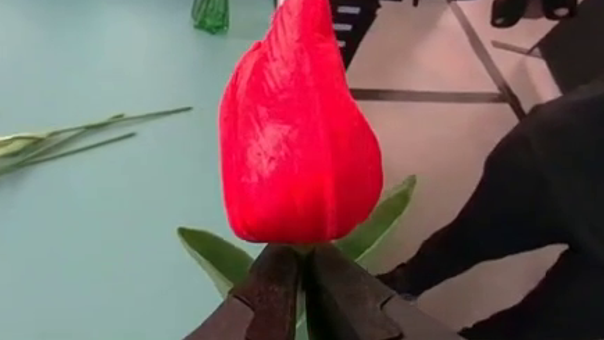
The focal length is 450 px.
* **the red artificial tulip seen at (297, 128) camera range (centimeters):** 9.2
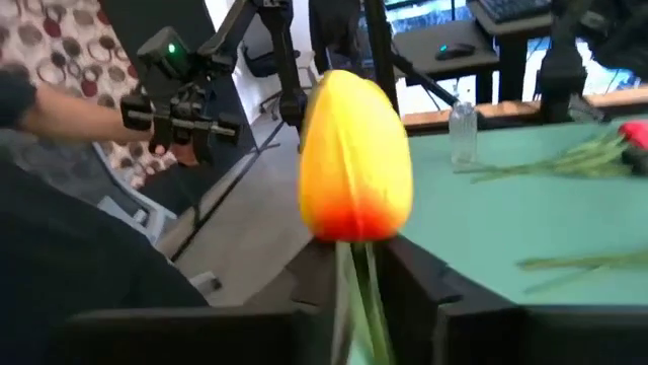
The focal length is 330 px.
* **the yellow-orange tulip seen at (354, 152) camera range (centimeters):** 8.7
